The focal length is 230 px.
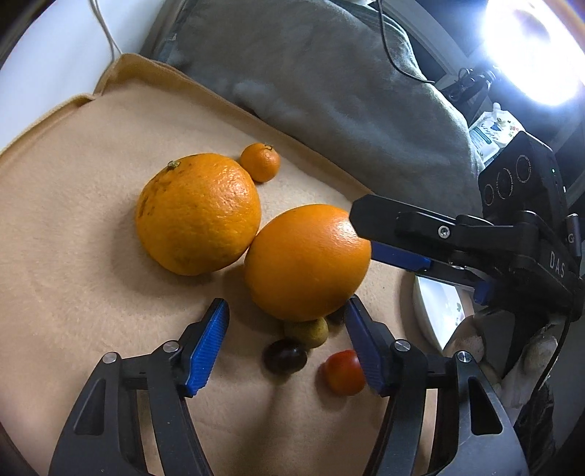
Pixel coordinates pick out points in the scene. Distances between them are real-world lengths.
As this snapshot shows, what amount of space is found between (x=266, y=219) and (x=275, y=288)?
3.44 inches

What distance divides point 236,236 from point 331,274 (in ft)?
0.157

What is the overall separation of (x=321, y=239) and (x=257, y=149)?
0.391ft

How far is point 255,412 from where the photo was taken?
9.9 cm

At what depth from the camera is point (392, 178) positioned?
0.262 m

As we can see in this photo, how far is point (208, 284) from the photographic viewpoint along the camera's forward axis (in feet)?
0.417

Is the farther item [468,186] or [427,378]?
[468,186]

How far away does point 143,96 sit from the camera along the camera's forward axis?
162 mm

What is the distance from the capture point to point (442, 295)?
29.8 cm

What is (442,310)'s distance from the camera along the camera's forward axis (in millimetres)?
284

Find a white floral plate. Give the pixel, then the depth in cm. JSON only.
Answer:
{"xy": [435, 311], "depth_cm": 27.1}

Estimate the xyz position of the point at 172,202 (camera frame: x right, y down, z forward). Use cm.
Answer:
(-5.2, -1.8, 9.0)

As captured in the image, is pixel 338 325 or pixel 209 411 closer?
pixel 209 411

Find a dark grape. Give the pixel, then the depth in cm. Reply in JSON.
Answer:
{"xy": [284, 356], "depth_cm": 11.6}

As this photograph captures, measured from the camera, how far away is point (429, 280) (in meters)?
0.295

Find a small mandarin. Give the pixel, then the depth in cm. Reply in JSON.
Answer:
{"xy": [260, 162], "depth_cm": 18.4}

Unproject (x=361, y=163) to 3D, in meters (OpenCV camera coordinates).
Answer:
(0.090, -0.098, 0.254)

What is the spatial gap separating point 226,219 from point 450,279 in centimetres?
16.4

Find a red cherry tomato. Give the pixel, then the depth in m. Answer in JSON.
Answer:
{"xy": [344, 372], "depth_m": 0.122}

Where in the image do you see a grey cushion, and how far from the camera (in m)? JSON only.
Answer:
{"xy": [329, 92], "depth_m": 0.196}

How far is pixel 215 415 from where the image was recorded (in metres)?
0.087

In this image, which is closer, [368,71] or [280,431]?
[280,431]

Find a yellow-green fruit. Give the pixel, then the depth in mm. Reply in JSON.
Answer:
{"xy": [306, 331], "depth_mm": 130}
